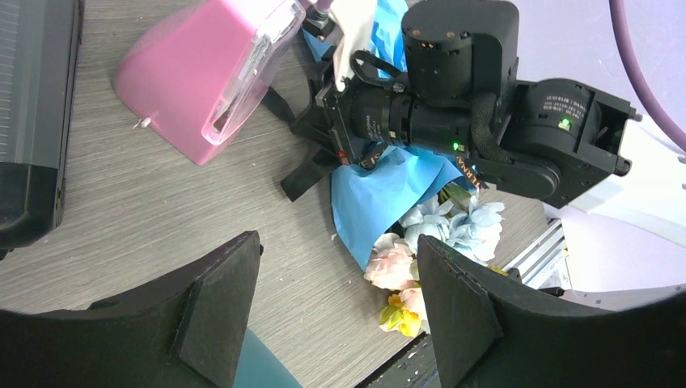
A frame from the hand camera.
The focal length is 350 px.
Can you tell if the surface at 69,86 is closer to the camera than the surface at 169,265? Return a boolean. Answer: True
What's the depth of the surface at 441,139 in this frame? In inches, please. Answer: 10.8 in.
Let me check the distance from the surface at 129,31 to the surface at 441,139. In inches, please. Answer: 11.7 in.
